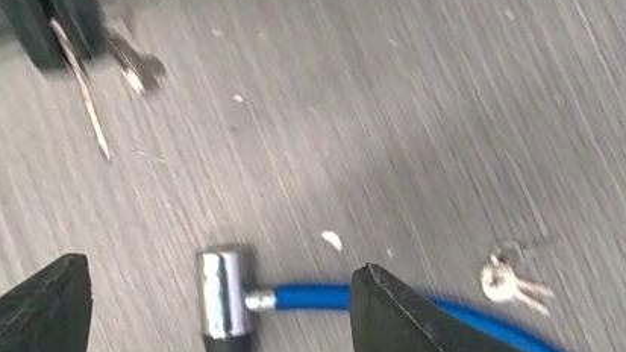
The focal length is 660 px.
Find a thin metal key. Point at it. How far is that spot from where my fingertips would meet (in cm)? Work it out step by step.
Where the fingertips would meet: pixel (219, 273), depth ≈ 14.9 cm
Thin metal key: pixel (508, 289), depth ≈ 30.1 cm
Forward = object depth - fingertip depth = 30.1 - 14.9 = 15.2 cm
Right of the fingertips ≈ 13.0 cm
Down from the fingertips ≈ 2.4 cm
Total distance = √(forward² + right² + down²) = √(15.2² + 13.0² + 2.4²) = 20.1 cm
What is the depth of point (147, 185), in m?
0.335
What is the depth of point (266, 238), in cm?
32.4
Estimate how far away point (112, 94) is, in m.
0.338
